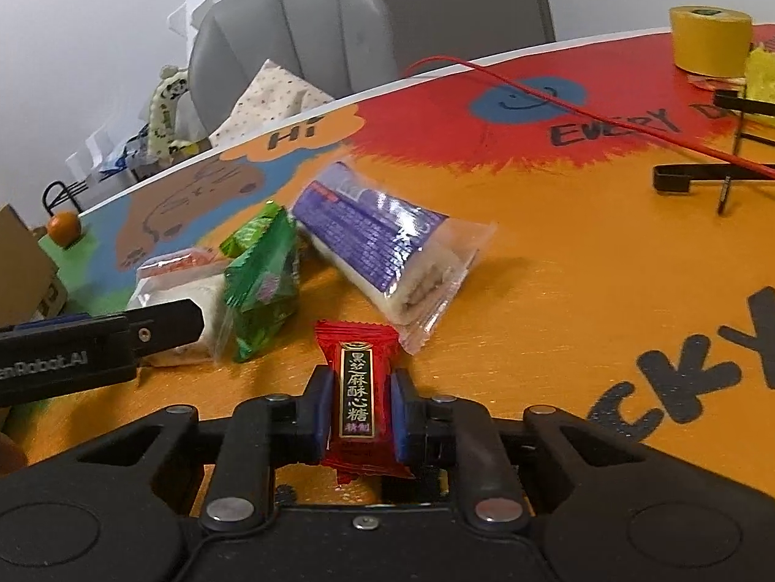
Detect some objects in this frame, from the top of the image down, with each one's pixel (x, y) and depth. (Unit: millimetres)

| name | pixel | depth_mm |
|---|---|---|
| yellow tape roll | [707, 41] | 256 |
| orange fruit | [64, 227] | 437 |
| green snack packet | [243, 238] | 249 |
| white snack package | [410, 260] | 188 |
| white snack package | [203, 285] | 237 |
| green snack packet | [261, 291] | 195 |

